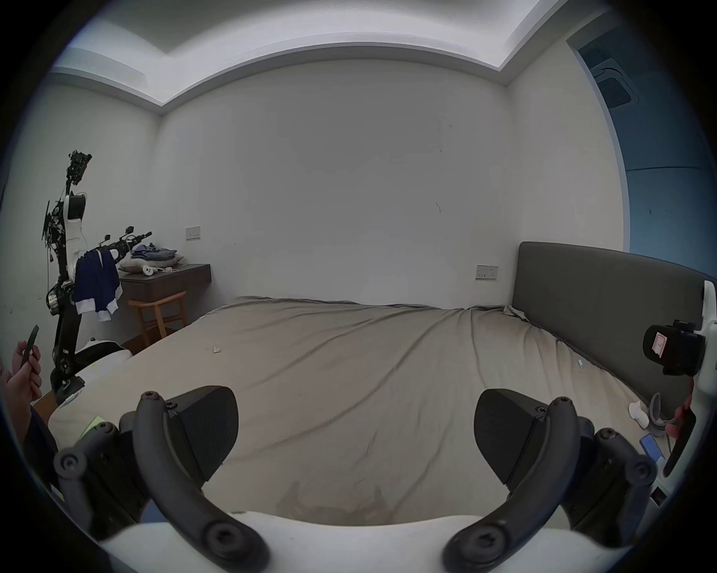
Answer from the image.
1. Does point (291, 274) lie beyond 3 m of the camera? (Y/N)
N
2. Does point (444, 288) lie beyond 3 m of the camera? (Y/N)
N
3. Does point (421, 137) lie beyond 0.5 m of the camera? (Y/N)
Y
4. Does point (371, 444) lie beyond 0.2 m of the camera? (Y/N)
Y
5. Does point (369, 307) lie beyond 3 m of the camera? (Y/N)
N
